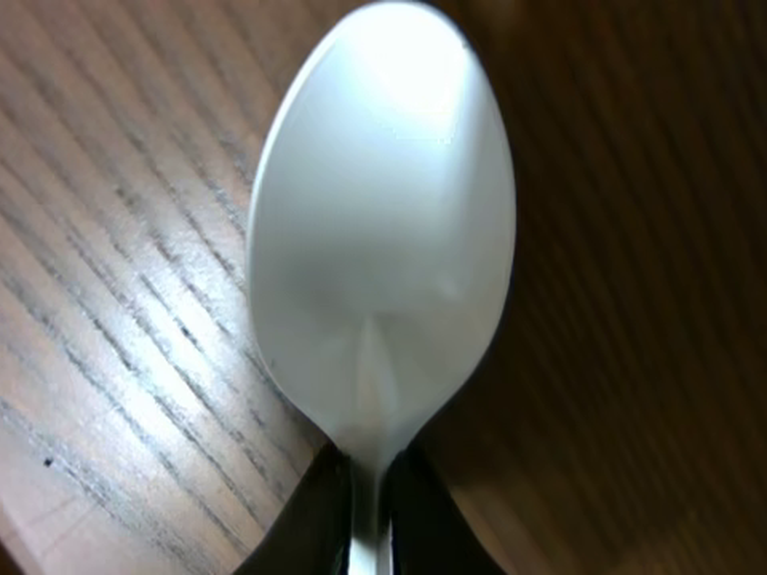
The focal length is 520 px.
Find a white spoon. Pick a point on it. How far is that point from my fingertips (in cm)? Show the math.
Where the fingertips would meet: pixel (360, 472), depth: about 9.5 cm
White spoon: pixel (381, 230), depth: about 8.0 cm
Forward = object depth - fingertip depth = 8.0 - 9.5 = -1.5 cm
Right of the fingertips: about 0.3 cm
Down from the fingertips: about -4.3 cm
Total distance = sqrt(forward^2 + right^2 + down^2) = sqrt((-1.5)^2 + 0.3^2 + (-4.3)^2) = 4.6 cm
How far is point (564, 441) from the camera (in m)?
0.10
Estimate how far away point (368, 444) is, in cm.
8.9
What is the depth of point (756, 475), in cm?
10.0
